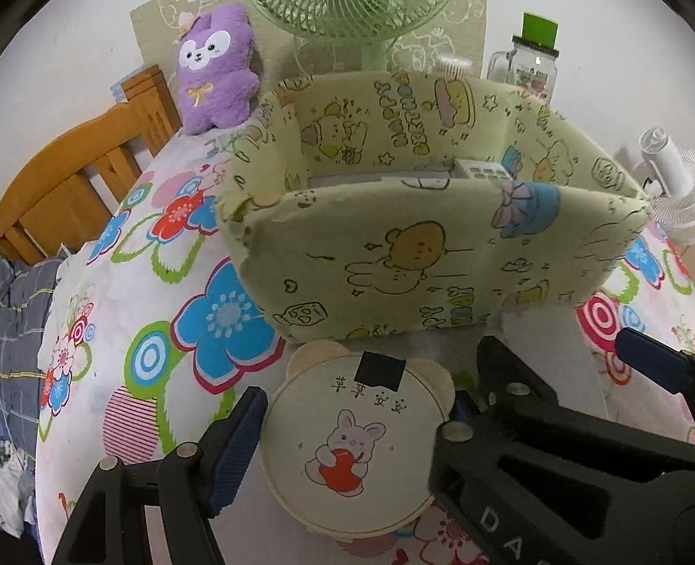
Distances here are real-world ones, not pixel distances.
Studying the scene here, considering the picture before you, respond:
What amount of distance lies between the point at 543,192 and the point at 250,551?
0.644 ft

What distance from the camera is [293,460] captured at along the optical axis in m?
0.092

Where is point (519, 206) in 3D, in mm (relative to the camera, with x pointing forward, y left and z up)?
(79, -53, 25)

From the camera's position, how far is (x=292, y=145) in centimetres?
18.1

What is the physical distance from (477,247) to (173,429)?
17.7cm

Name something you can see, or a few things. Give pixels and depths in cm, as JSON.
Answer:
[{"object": "fabric bin", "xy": [429, 266], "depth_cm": 10.1}, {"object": "round bear-eared tin", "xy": [352, 446], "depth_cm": 9.2}]

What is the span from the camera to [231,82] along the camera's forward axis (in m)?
0.324

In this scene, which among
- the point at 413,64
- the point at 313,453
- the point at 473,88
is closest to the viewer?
the point at 313,453

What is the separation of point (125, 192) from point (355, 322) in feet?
2.182

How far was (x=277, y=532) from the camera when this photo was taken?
9.9cm

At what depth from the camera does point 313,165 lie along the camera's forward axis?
0.219 meters

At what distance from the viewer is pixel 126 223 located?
0.259 metres

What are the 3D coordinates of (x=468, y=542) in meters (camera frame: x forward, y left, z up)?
(0.088, -0.057, -0.120)

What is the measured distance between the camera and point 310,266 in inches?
3.85

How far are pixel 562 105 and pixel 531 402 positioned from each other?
67.7cm

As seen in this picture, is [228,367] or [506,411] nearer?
[506,411]

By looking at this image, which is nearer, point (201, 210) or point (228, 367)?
point (228, 367)

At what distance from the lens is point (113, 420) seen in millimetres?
133
